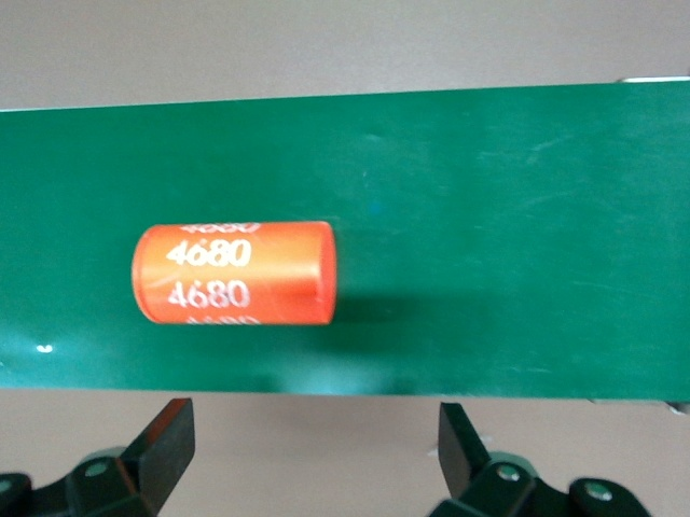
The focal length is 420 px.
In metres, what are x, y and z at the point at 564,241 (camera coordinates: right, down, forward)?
(0.103, -0.009, 0.197)

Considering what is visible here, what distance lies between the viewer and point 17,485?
0.099 metres

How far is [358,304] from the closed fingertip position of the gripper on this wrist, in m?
0.060

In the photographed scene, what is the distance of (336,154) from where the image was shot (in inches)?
7.99

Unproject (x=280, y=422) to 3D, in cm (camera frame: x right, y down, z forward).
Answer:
(-4.7, 11.4, 29.3)

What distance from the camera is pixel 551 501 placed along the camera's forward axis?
10.0cm

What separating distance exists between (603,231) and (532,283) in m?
0.041

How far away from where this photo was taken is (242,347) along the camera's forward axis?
214 mm

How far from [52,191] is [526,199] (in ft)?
0.790

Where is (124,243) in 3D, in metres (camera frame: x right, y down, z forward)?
(-0.116, -0.009, 0.216)

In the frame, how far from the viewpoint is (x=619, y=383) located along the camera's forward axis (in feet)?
0.656

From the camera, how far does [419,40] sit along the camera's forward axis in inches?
10.27

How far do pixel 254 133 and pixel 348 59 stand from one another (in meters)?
0.101

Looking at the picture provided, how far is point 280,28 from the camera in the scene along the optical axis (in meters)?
0.268

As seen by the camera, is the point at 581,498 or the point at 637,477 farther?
the point at 637,477

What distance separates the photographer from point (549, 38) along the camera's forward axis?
25.4 centimetres

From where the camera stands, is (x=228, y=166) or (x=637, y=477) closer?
(x=228, y=166)

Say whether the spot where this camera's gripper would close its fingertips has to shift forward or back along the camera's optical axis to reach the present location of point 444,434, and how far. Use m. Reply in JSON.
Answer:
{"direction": "back", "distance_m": 0.024}

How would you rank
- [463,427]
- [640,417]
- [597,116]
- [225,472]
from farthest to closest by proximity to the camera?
[225,472] → [640,417] → [597,116] → [463,427]

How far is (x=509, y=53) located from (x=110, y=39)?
10.30 inches

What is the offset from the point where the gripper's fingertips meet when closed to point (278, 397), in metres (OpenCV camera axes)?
(-0.038, 0.037, 0.127)

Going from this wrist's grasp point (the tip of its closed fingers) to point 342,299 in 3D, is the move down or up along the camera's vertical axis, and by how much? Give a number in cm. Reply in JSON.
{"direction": "up", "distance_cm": 4.0}

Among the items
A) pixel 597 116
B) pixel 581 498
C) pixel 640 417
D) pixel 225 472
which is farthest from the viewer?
pixel 225 472

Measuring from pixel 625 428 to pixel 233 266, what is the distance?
0.275 metres

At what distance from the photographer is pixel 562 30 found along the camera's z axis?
253mm

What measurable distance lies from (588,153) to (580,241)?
41 millimetres
